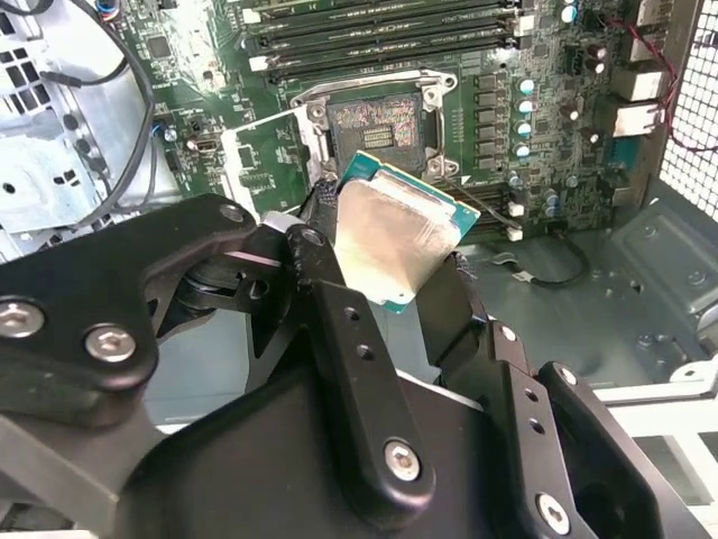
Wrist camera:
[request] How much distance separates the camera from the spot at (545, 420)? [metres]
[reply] 0.087 m
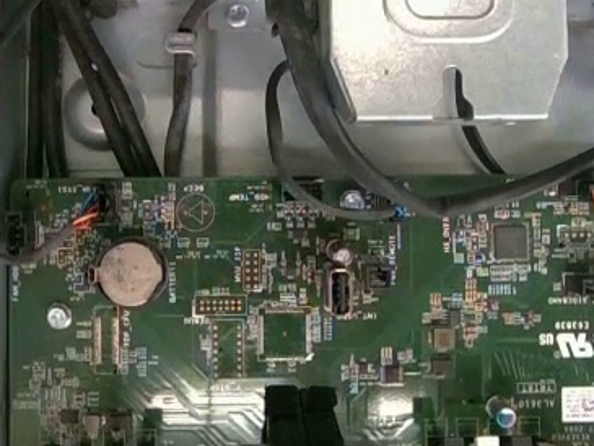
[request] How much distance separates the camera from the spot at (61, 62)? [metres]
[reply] 0.217 m
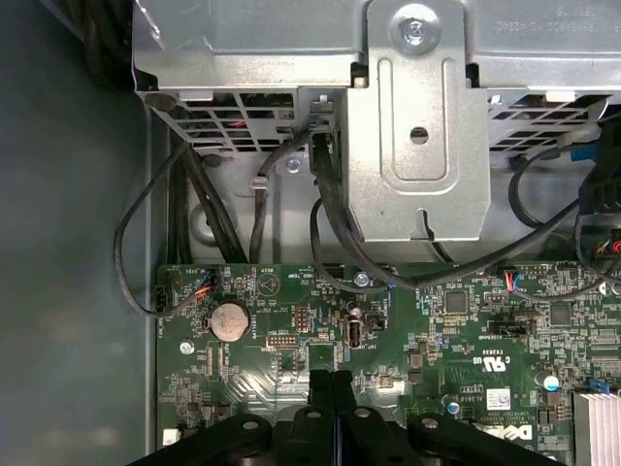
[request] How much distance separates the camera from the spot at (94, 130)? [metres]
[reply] 0.151 m
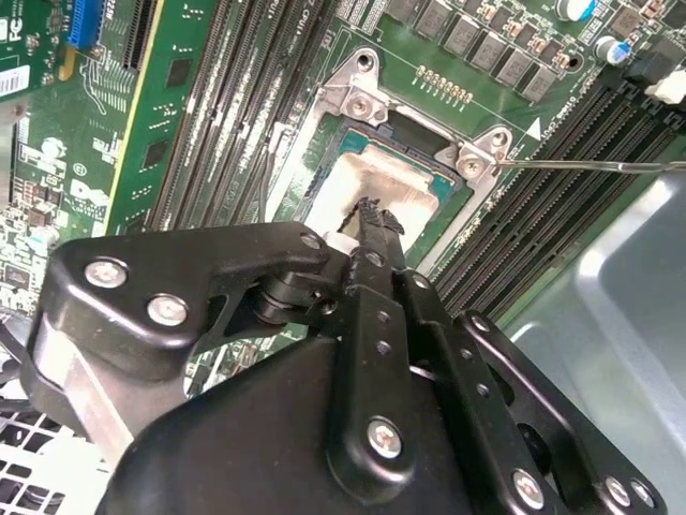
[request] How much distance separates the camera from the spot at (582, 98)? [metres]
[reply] 0.146 m
